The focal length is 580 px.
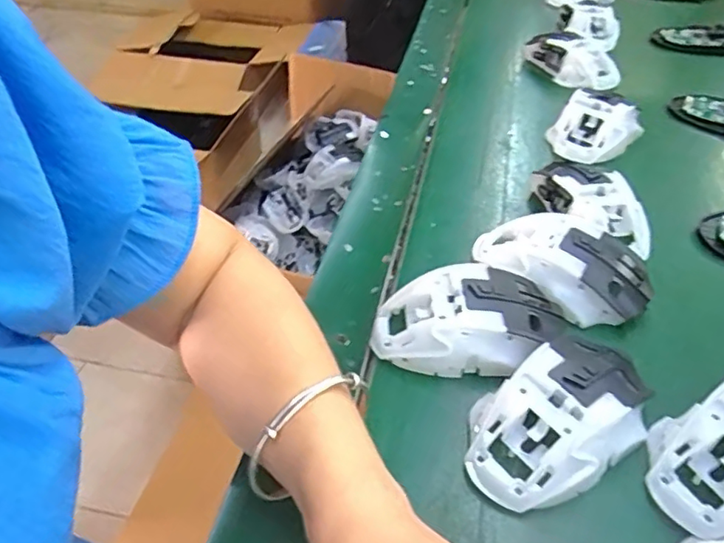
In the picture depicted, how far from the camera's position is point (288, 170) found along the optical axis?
1.02 meters

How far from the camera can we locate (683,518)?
0.907 feet

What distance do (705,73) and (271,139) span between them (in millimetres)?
1352

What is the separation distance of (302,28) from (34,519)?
194.6 cm

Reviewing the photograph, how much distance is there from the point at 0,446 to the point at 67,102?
0.407 ft

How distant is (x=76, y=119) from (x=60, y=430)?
11.8 cm

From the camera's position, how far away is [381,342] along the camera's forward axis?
357 mm

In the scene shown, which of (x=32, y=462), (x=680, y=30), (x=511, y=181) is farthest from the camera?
(x=680, y=30)

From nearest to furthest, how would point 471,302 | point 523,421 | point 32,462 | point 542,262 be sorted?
1. point 32,462
2. point 523,421
3. point 471,302
4. point 542,262

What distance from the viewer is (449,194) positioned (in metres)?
0.49

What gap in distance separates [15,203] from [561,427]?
254 mm

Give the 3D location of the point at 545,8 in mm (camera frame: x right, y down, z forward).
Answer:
(251, -361, 791)

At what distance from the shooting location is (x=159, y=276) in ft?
0.93

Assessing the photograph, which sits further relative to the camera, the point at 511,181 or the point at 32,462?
the point at 511,181

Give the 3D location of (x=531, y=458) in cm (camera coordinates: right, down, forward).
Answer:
(8.5, 9.4, 29.0)

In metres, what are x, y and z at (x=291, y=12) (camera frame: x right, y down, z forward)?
(-0.238, -0.881, 1.963)

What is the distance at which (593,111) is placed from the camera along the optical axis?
0.52 m

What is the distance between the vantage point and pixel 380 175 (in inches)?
19.62

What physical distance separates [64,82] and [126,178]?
4.0cm

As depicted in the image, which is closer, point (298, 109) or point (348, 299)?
point (348, 299)

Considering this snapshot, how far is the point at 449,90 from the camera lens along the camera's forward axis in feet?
2.07

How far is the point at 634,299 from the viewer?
368mm

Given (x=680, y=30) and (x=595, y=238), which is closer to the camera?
(x=595, y=238)
